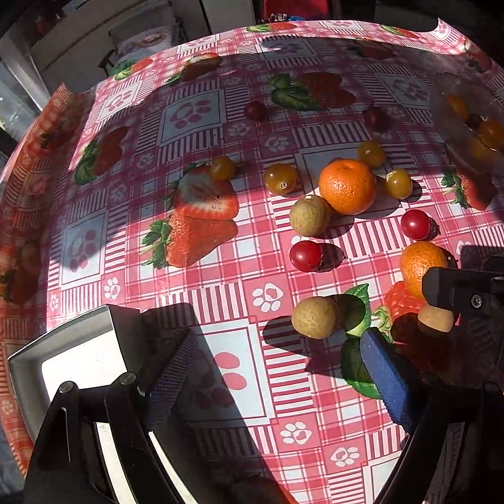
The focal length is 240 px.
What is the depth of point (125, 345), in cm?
11.8
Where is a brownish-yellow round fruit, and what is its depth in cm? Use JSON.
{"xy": [315, 317], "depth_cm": 12.4}
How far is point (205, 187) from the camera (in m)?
0.176
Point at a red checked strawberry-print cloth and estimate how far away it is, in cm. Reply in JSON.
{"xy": [94, 174], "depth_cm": 19.9}
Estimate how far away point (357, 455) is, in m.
0.120
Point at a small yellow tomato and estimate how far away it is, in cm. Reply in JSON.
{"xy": [371, 154], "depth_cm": 15.6}
